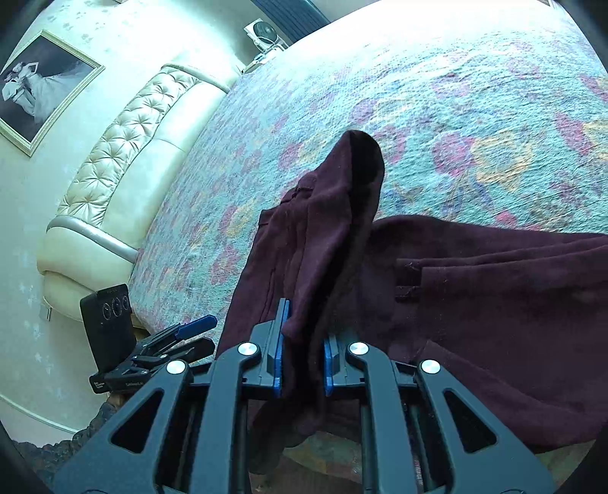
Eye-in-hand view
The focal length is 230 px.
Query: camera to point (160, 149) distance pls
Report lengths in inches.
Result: Point (160, 149) sits about 41.5 inches away.
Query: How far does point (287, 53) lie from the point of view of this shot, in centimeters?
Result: I'd say 103.3 centimeters.
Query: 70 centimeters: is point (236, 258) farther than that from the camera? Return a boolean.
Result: false
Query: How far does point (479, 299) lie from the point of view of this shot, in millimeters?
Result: 130 millimeters from the camera.
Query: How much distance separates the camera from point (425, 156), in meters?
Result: Maybe 0.228 meters.
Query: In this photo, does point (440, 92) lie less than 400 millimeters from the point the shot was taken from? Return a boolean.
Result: true
